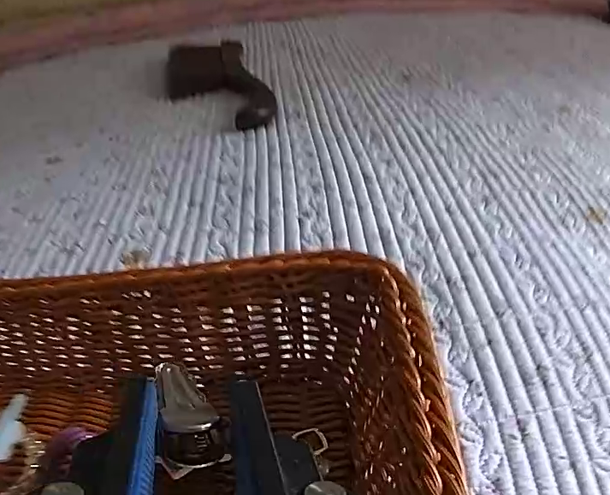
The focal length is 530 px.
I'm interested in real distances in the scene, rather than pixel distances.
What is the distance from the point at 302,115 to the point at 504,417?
0.38 meters

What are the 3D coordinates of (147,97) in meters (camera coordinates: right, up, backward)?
(-0.195, 0.193, -0.631)

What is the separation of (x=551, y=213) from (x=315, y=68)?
39.3cm

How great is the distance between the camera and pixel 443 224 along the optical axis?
0.36 m

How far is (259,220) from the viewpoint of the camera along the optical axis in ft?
1.26

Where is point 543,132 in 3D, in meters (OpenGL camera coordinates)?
(0.240, 0.111, -0.475)

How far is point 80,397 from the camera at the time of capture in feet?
0.81

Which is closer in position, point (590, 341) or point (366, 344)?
point (366, 344)

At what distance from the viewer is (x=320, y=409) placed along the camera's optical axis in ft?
0.78

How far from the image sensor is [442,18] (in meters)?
0.86

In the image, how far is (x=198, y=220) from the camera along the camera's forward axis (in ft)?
1.29

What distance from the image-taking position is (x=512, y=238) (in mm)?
348

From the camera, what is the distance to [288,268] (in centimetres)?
23.8

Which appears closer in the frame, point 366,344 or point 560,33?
point 366,344

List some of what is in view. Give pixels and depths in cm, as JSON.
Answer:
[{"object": "quilted white bed", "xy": [581, 222], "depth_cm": 36.0}, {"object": "small silver metal clip", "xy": [183, 406], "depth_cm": 12.0}, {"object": "woven orange-brown basket", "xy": [435, 402], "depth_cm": 17.4}]

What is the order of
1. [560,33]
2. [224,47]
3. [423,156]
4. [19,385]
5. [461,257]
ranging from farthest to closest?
[560,33]
[224,47]
[423,156]
[461,257]
[19,385]

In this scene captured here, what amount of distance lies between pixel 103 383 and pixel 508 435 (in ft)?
0.68

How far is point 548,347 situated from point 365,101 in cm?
36.2
